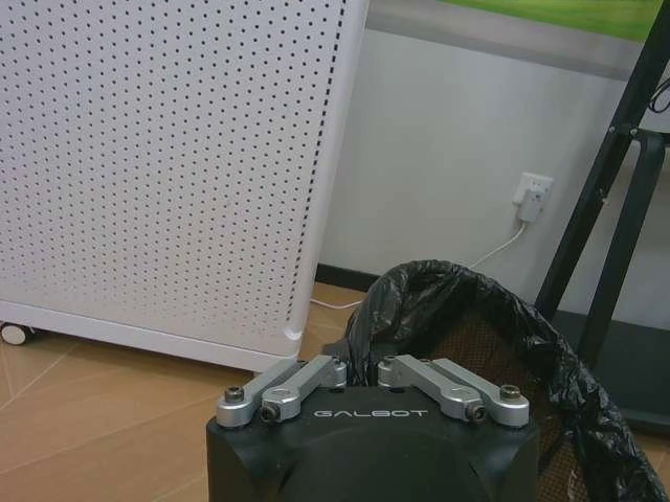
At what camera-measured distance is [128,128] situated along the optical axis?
0.58 metres

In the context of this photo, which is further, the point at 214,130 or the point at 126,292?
the point at 126,292

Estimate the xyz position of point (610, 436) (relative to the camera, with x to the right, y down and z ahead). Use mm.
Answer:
(174, 114, 260)

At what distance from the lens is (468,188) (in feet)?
3.59

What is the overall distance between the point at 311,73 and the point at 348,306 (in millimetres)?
690

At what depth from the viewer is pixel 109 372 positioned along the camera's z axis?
729 millimetres

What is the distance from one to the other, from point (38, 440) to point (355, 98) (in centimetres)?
91.6

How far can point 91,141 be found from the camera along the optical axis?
0.59 meters

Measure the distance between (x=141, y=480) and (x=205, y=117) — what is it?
504mm

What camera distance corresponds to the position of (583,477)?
10.51 inches

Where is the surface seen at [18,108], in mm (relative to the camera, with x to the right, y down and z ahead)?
(-448, -211, 579)

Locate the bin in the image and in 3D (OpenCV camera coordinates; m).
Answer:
(471, 325), at (0.099, 0.050, 0.303)

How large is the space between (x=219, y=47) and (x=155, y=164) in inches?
7.37

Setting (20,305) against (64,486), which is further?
(20,305)

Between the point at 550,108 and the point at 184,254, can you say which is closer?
the point at 184,254

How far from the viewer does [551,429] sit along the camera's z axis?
284 millimetres

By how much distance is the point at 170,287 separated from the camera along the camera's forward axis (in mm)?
669

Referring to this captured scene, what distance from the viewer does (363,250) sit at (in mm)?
1178

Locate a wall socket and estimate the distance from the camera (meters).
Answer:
(531, 194), 1.072 meters

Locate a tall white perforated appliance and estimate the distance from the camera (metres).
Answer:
[158, 158], 0.591 metres
